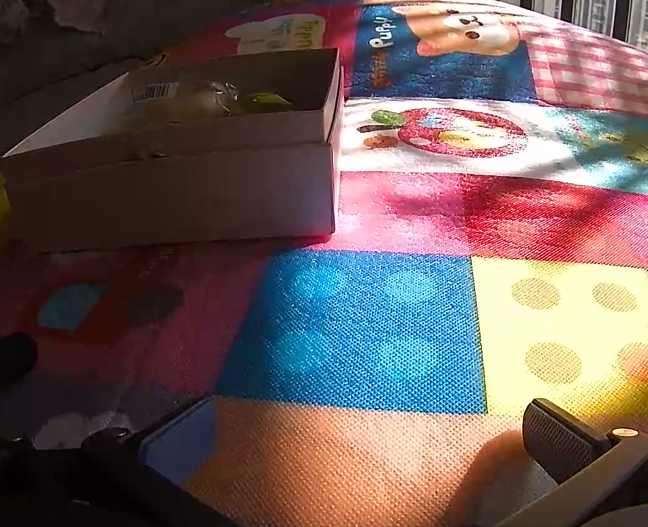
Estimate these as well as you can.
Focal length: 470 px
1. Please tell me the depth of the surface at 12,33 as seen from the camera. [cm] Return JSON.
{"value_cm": 119.3}
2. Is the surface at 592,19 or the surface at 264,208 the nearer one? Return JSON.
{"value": "surface at 264,208"}
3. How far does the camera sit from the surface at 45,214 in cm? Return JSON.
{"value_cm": 24.4}
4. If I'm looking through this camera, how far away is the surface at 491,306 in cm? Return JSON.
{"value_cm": 19.5}
